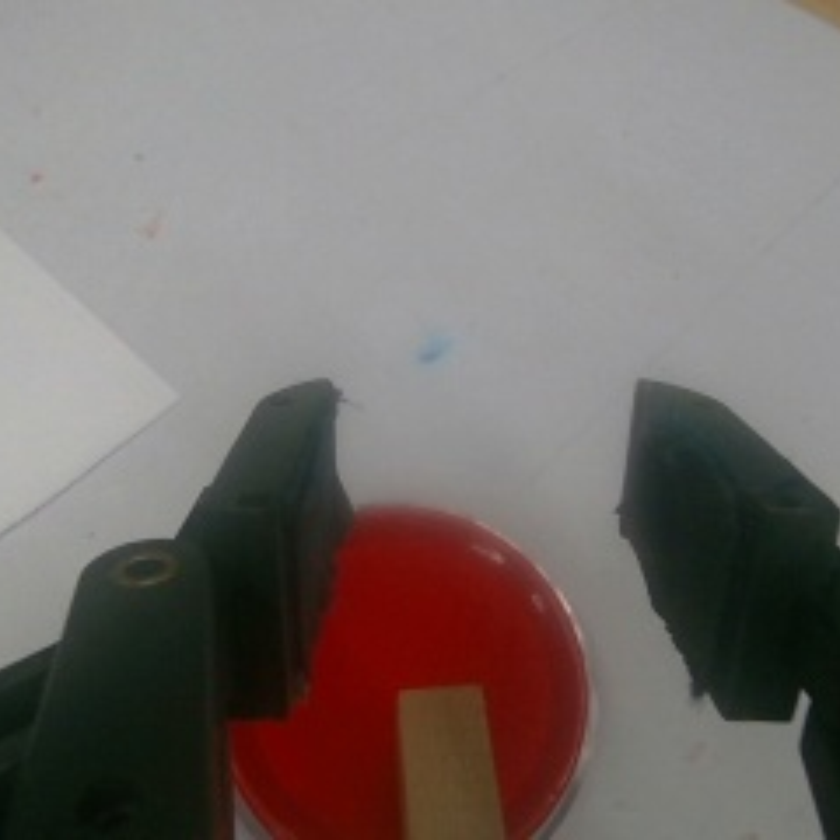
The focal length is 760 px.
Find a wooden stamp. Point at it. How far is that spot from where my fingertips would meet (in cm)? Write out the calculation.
Where the fingertips would meet: pixel (482, 463), depth ≈ 11.2 cm
Wooden stamp: pixel (446, 764), depth ≈ 12.4 cm
Ahead = object depth - fingertip depth = 12.4 - 11.2 = 1.2 cm
Right of the fingertips ≈ -0.5 cm
Down from the fingertips ≈ 5.0 cm
Straight-line distance = √(ahead² + right² + down²) = √(1.2² + (-0.5)² + 5.0²) = 5.2 cm
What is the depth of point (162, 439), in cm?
19.4
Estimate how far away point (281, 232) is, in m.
0.237
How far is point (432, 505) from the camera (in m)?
0.192
